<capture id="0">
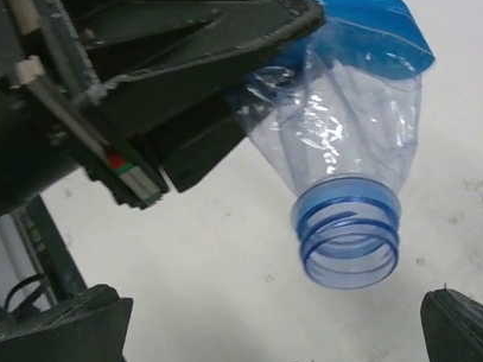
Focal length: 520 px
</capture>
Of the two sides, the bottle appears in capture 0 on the right.
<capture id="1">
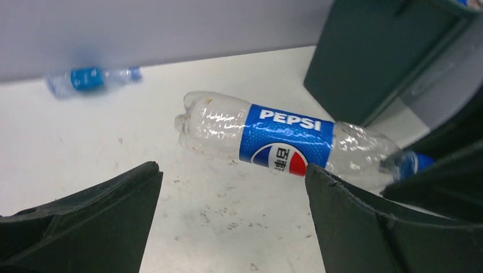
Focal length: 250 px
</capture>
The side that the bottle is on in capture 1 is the left.
